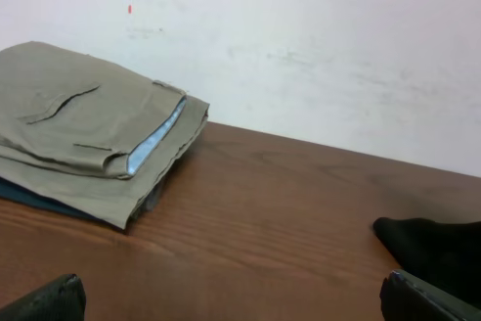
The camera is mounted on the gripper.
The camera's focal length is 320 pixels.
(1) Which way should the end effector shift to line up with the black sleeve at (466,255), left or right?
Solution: Right.
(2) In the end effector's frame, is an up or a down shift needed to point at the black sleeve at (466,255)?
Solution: Down.
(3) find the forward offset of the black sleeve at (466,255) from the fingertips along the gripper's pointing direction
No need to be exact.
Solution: 10 inches.
